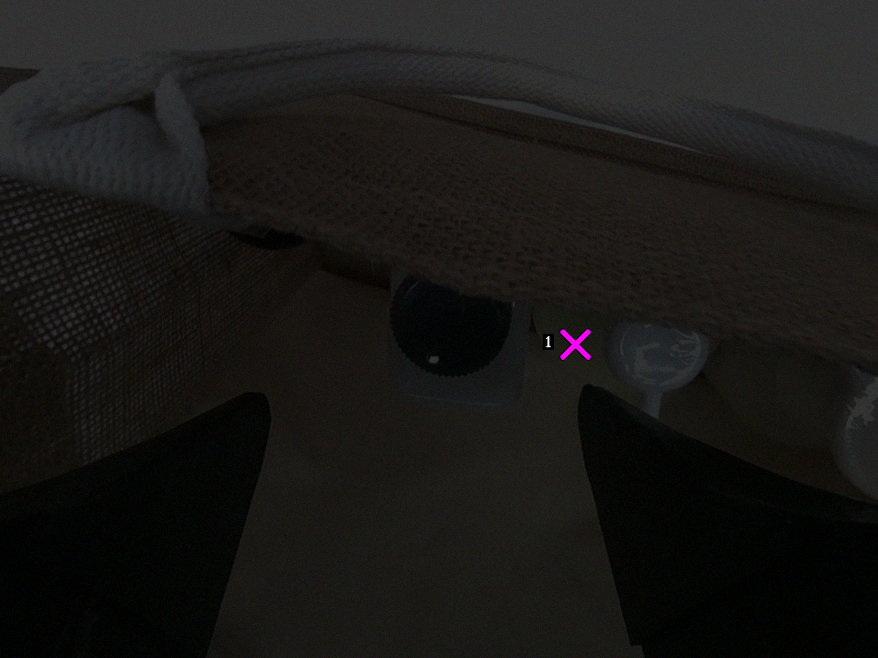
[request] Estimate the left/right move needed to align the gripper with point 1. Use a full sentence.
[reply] The horizontal offset in the image from the tool tip to point 1 is 5.6 cm right.
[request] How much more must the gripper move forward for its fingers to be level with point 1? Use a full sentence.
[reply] Counting only the direction the gripper points, point 1 is ahead of the jaw tips by 4.7 cm.
